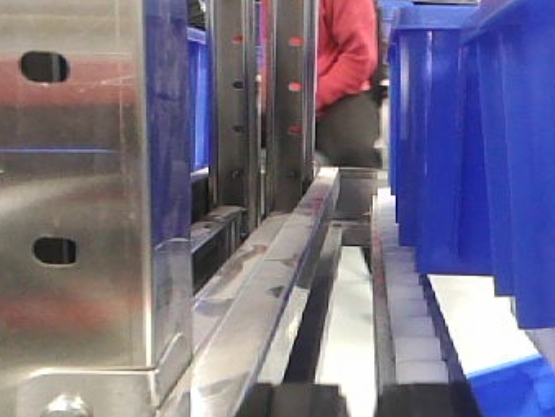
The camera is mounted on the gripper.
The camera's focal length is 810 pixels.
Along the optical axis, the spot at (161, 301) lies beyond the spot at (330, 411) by 144mm.
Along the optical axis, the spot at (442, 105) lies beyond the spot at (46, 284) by 281mm.
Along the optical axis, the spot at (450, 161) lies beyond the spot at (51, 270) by 288mm.
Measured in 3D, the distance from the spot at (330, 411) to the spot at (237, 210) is 763mm.
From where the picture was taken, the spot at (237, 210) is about 860mm away.
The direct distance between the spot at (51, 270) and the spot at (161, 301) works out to 32mm.
